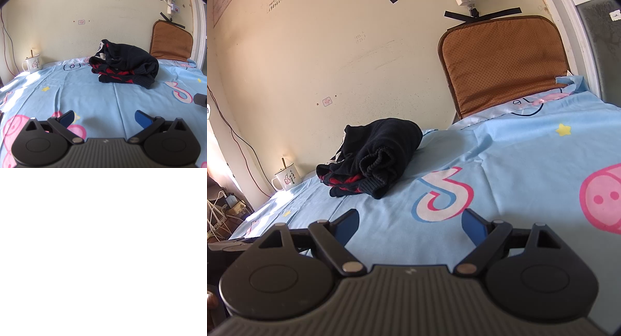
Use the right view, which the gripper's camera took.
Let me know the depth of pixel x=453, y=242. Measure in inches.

6.0

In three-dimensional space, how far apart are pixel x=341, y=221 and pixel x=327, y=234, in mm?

26

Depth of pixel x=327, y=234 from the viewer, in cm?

7.8

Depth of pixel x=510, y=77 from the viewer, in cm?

40.3

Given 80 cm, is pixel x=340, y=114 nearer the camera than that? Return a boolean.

true

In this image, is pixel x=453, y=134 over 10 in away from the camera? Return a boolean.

true

